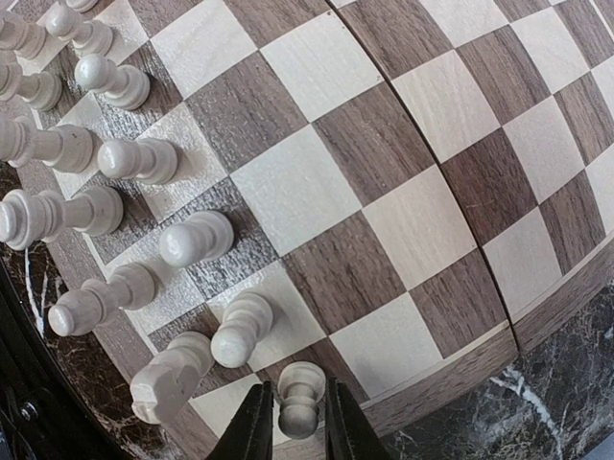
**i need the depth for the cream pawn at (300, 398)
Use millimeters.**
I'd say 89 mm.

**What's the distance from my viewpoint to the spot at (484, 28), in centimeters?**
Roughly 8.9 cm from the viewpoint.

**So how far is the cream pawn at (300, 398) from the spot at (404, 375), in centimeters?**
Straight line: 4.0 cm.

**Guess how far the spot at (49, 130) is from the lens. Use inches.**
The spot at (49, 130) sits about 3.4 in away.

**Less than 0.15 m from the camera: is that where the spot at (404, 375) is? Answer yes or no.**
Yes

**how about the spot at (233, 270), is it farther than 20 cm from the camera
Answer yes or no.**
No

